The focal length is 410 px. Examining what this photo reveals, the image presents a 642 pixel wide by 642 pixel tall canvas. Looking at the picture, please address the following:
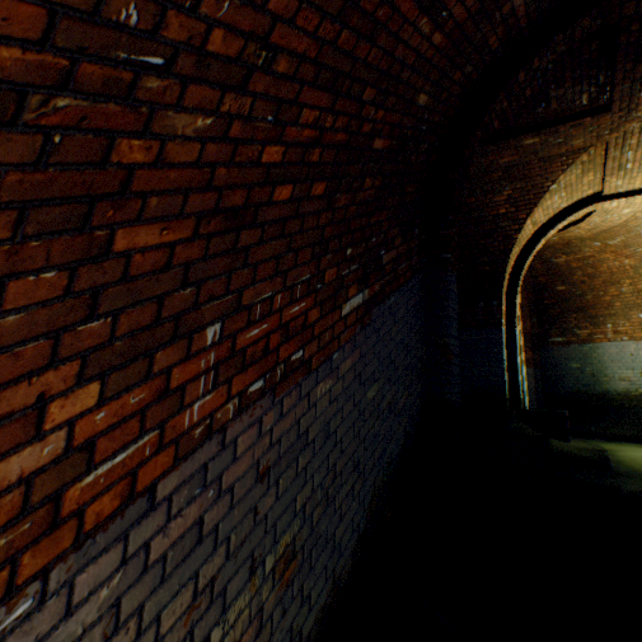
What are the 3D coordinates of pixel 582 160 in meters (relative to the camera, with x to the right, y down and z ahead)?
(4.26, -2.63, 6.66)

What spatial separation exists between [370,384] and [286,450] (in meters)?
1.03

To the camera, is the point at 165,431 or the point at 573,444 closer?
the point at 165,431

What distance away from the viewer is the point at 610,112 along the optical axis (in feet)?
17.7

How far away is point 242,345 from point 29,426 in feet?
2.72

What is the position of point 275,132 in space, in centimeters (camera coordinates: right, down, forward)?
(-20, -80, 167)

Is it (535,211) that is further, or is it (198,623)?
(535,211)

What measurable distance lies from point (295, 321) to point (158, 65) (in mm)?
1270

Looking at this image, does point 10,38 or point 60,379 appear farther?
point 60,379

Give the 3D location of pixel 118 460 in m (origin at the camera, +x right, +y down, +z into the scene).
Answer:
(-0.62, 0.42, 1.25)

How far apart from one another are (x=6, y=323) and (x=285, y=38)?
133 cm

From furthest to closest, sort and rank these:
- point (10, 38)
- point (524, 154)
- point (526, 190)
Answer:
point (526, 190) > point (524, 154) > point (10, 38)

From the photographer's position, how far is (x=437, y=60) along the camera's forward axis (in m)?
2.78

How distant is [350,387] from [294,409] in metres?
0.63

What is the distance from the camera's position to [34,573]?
3.46 feet

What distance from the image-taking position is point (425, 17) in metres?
2.23

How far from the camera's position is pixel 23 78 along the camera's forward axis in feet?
2.74

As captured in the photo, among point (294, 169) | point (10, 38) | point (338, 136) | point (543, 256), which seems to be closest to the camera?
point (10, 38)

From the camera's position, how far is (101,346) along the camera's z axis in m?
1.18

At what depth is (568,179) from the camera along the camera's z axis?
712 centimetres

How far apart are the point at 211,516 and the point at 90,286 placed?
984mm

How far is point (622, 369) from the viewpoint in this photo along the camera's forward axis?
10.9 metres

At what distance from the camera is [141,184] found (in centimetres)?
119
